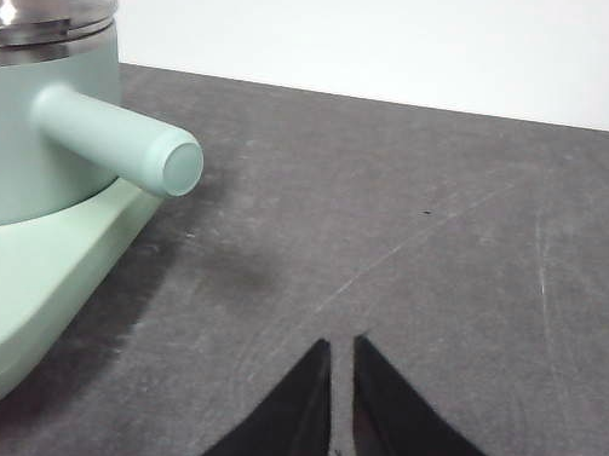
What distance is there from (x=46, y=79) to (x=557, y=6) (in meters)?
0.586

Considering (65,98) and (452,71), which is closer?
(65,98)

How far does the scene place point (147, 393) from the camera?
0.895ft

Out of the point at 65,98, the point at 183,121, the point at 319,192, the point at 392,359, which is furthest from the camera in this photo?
the point at 183,121

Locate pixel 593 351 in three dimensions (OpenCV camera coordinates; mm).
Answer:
(178, 76, 327)

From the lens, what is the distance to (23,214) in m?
0.290

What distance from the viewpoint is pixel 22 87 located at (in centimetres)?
26.2

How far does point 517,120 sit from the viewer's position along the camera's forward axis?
70.4cm

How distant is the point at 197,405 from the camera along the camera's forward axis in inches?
10.58

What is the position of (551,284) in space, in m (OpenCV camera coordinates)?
(0.178, 0.041, 0.385)

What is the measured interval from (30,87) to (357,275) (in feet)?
0.719

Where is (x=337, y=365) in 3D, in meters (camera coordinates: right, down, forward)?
(0.018, 0.076, 0.299)

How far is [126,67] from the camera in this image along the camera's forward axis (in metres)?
0.713

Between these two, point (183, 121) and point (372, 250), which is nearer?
point (372, 250)

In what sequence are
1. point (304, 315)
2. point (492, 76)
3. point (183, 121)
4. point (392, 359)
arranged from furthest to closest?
point (492, 76), point (183, 121), point (304, 315), point (392, 359)

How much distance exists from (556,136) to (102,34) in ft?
1.846

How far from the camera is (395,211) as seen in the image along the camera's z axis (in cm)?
45.8

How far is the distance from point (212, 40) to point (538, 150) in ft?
1.390

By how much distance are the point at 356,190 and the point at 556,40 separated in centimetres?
36.5

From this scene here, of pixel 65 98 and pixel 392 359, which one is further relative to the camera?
pixel 392 359

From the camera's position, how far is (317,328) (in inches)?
12.71

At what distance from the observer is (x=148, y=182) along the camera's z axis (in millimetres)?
240

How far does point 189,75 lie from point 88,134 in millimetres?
486
